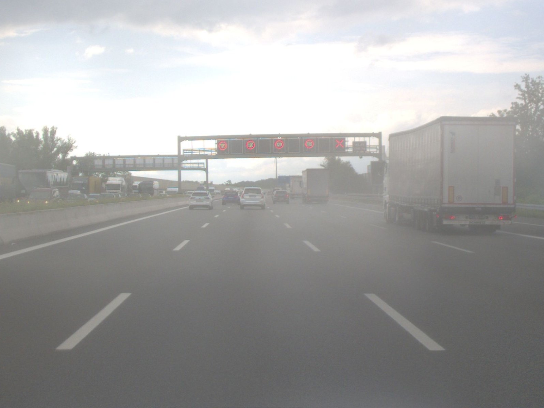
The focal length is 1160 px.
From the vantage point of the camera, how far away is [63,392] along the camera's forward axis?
8.69 metres

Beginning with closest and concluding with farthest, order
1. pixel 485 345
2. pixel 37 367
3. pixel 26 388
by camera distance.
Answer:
1. pixel 26 388
2. pixel 37 367
3. pixel 485 345

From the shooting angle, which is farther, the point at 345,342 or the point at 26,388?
the point at 345,342

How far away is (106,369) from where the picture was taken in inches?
391

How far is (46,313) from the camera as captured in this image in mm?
14220

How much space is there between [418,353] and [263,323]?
2.87m

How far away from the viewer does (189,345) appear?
1161 cm

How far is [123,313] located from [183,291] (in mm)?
2815

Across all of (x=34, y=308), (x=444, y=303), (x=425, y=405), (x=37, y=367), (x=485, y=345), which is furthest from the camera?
(x=444, y=303)

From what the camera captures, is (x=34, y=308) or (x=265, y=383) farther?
(x=34, y=308)

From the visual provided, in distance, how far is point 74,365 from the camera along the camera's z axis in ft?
33.6

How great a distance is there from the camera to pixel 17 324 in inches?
521

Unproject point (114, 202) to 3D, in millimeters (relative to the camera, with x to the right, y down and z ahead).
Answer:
(-7651, -61, 56464)

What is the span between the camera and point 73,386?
29.9 feet

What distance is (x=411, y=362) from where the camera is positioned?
10465 mm

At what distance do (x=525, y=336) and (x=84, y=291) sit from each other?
24.0ft

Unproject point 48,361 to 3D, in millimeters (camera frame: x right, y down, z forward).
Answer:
(-2015, 1415, 10485)

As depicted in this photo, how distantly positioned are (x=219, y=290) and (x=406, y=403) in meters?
9.57

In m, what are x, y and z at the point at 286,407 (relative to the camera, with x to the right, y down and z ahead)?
(0.10, 1.43, 8.25)

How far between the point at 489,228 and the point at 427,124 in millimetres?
3942

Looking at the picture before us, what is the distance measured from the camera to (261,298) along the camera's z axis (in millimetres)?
16377

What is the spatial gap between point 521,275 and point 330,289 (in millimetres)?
4651

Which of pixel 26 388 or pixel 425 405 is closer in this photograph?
pixel 425 405
